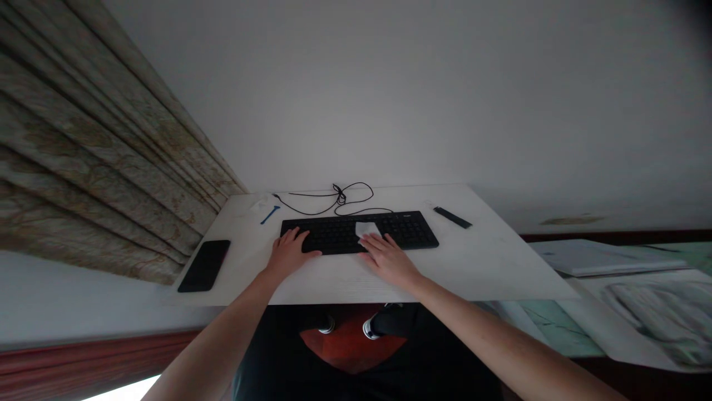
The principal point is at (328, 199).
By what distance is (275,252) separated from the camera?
0.411 meters

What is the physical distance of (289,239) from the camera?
442mm

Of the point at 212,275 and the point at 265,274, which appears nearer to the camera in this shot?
the point at 265,274

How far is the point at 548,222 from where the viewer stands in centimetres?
84.3

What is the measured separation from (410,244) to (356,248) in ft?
0.464

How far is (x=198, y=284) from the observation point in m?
0.416

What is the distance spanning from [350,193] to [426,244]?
298mm

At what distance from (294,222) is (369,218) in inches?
8.88

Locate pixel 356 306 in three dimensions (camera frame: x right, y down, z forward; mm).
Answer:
(133, 681, 835)

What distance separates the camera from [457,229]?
1.558 feet

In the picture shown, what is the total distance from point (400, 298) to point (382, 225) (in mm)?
221

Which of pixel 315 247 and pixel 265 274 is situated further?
pixel 315 247

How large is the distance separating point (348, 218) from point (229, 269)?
361 mm

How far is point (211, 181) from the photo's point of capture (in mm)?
551

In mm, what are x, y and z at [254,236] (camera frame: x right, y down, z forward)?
(-219, 141, 511)

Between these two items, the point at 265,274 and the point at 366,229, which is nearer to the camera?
the point at 265,274

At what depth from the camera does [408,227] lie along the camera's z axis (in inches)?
18.97

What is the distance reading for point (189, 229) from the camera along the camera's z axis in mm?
486

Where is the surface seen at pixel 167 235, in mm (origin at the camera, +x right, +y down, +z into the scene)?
(-366, 108, 394)

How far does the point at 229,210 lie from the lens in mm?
598

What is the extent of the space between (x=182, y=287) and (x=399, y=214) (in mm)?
606
